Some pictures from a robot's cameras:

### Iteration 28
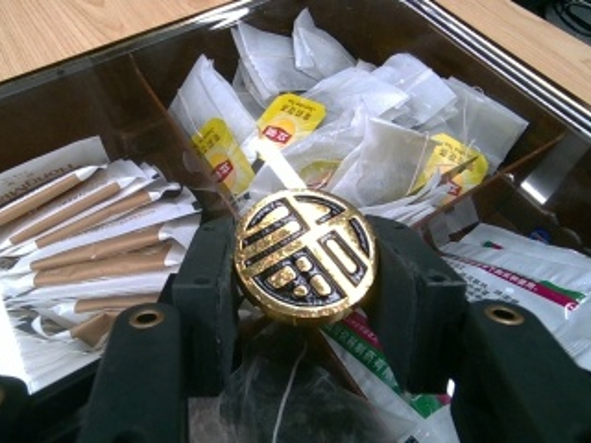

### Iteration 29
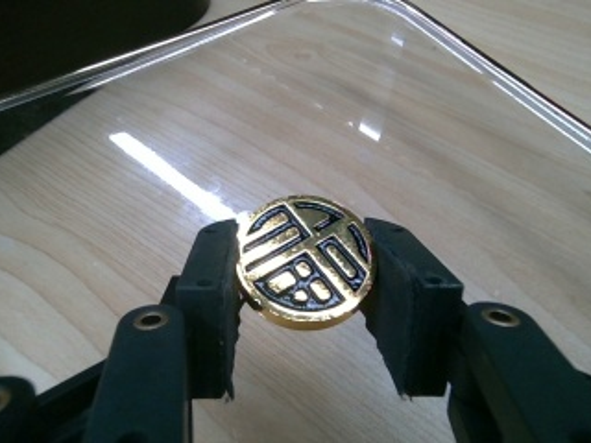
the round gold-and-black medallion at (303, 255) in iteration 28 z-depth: 8.6 centimeters
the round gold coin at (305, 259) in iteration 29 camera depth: 8.5 centimeters
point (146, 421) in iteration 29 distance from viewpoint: 4.6 centimeters
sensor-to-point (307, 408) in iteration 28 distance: 9.7 centimeters
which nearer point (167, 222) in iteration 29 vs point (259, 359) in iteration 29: Point (259, 359) in iteration 29
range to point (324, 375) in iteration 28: 10.4 centimeters
